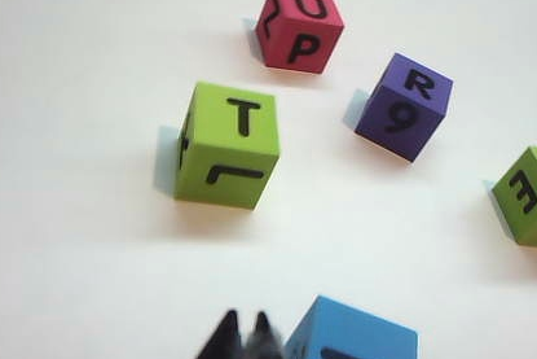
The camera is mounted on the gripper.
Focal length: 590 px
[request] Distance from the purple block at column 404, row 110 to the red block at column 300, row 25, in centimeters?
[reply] 10 centimeters or so.
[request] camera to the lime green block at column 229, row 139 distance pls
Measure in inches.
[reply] The lime green block at column 229, row 139 sits about 13 inches away.
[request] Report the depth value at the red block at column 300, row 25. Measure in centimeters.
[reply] 45 centimeters from the camera.
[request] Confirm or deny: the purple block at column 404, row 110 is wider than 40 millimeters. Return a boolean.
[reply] True
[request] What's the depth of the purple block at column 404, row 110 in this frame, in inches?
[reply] Its depth is about 17 inches.
